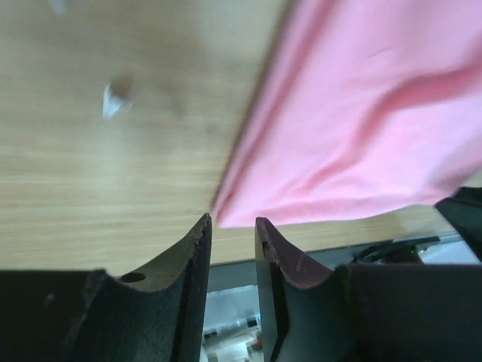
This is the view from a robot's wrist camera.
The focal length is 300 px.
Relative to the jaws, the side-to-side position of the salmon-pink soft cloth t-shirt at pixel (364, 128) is 7 centimeters right.
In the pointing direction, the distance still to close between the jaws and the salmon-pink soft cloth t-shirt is 5 centimeters.
